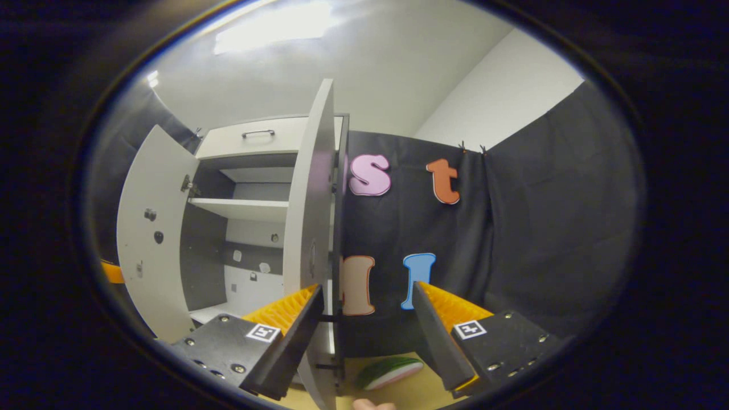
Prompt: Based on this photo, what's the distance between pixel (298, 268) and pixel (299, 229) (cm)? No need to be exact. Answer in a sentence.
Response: The straight-line distance between pixel (298, 268) and pixel (299, 229) is 4 centimetres.

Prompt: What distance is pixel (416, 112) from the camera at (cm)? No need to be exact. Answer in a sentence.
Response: By my estimate, pixel (416, 112) is 182 centimetres from the camera.

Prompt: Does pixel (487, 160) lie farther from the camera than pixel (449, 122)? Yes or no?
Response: no

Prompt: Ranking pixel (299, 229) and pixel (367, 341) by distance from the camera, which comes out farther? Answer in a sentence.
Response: Seen from the camera, of pixel (299, 229) and pixel (367, 341) the further one is pixel (367, 341).

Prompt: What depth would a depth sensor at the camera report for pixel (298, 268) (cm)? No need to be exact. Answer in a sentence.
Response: The z-distance from the camera to pixel (298, 268) is 13 centimetres.

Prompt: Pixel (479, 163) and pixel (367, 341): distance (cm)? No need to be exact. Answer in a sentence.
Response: The actual distance between pixel (479, 163) and pixel (367, 341) is close to 121 centimetres.

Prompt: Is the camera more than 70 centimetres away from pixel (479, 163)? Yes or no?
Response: yes

